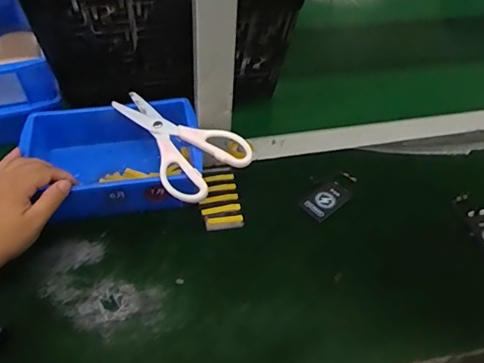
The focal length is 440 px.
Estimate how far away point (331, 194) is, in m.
0.55
